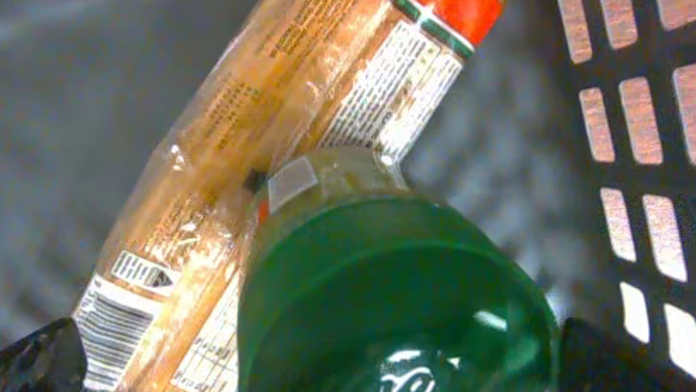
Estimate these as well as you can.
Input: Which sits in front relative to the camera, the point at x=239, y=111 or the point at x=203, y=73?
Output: The point at x=239, y=111.
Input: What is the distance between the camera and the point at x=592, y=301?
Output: Roughly 19.0cm.
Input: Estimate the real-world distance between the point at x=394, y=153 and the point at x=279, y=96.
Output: Roughly 4.6cm.
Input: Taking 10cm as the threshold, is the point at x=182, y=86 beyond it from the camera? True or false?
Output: True.
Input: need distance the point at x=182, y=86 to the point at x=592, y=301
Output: Roughly 19.4cm.
